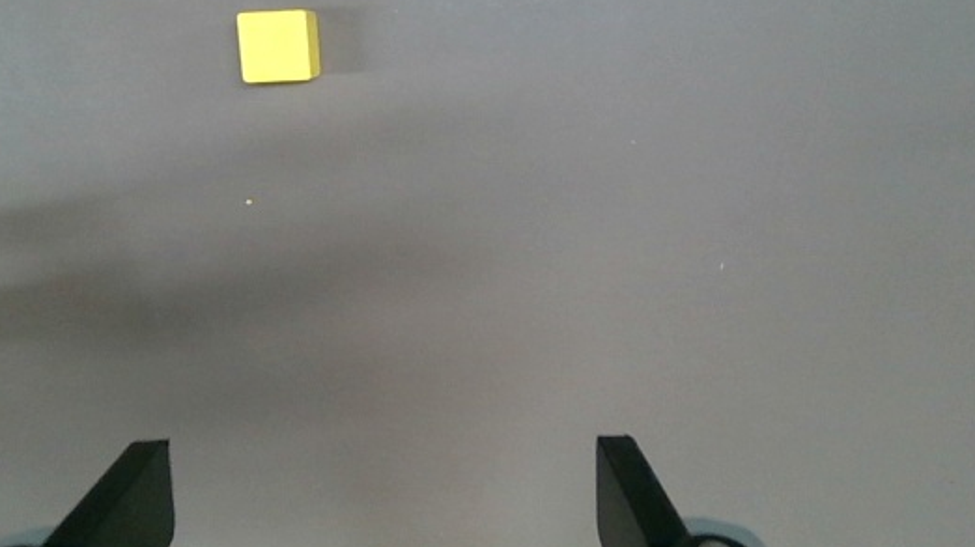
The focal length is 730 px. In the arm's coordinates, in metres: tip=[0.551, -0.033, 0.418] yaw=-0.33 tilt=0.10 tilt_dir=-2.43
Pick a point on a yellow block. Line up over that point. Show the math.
Yellow block: pixel (281, 40)
Going straight down, the gripper lands at: (441, 153)
Gap right in the picture ≈ -0.110 m
Gap up in the picture ≈ 0.091 m
Picture right, in the arm's axes = (cos(yaw), sin(yaw)) = (cos(-0.33), sin(-0.33)) = (0.946, -0.324)
Picture up, in the arm's axes = (-sin(yaw), cos(yaw)) = (0.324, 0.946)
Move = gap right × picture right + gap up × picture up = -0.110 × (0.946, -0.324) + 0.091 × (0.324, 0.946) = (-0.075, 0.122) m
Target = tip + move = (0.551, -0.033) + (-0.075, 0.122) = (0.476, 0.089) m
Distance to move = √((-0.075)² + 0.122²) = 0.143 m
Lined up to begin with (within 0.02 m)? 0.143 ≥ 0.02, so no
